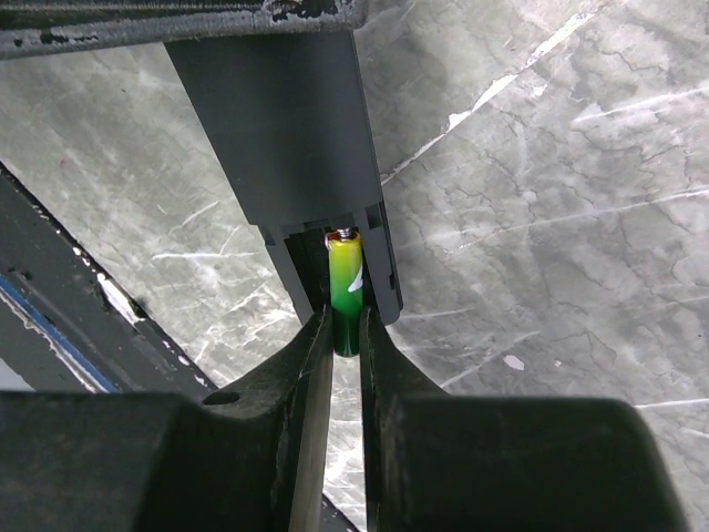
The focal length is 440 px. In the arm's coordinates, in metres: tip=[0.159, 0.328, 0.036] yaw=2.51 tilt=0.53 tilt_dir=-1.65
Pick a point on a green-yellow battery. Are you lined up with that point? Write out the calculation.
Green-yellow battery: pixel (343, 244)
Where the gripper would land: (346, 317)
Error right in the picture ≈ 0.003 m
Error up in the picture ≈ 0.030 m
Picture right, in the arm's axes = (cos(yaw), sin(yaw)) = (cos(2.51), sin(2.51)) = (-0.807, 0.590)
Picture up, in the arm's axes = (-sin(yaw), cos(yaw)) = (-0.590, -0.807)
Move = error right × picture right + error up × picture up = 0.003 × (-0.807, 0.590) + 0.030 × (-0.590, -0.807) = (-0.020, -0.022) m
New position = tip + move = (0.159, 0.328) + (-0.020, -0.022) = (0.139, 0.306) m
Length of the move = √((-0.020)² + (-0.022)²) = 0.030 m
Lined up (within 0.02 m)? 0.030 ≥ 0.02, so no
